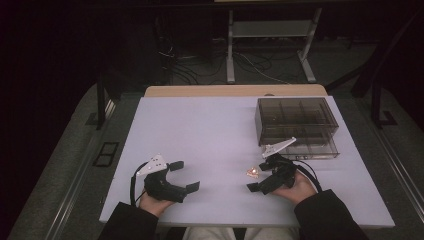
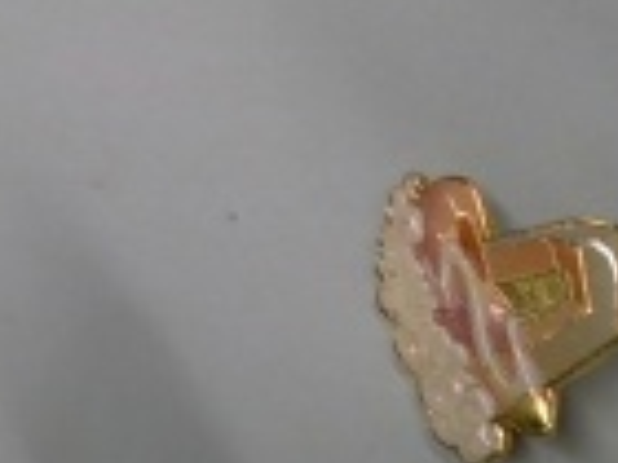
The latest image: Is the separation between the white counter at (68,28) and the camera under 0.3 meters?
Yes
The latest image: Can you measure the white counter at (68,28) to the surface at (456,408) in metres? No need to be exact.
0.09 meters
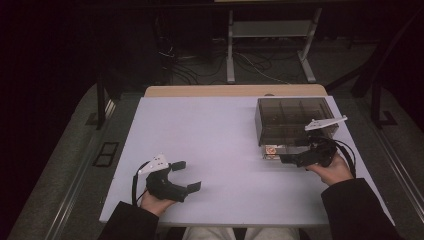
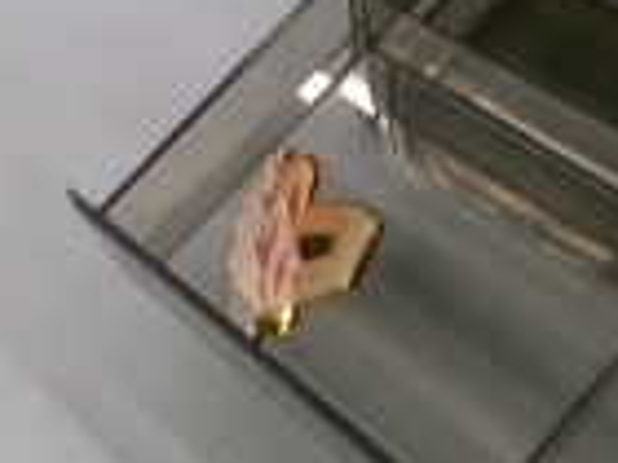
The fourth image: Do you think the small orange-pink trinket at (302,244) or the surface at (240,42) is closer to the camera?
The small orange-pink trinket at (302,244)
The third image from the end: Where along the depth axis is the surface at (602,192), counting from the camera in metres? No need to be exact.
0.14 meters
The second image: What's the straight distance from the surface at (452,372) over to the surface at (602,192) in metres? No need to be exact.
0.03 meters
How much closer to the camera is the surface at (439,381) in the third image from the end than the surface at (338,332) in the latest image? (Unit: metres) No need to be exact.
0.08 meters
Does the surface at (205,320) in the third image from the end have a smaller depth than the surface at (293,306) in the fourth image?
Yes
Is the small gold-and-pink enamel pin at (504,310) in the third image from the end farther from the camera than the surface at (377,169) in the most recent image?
No
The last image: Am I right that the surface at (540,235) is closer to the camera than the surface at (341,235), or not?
No
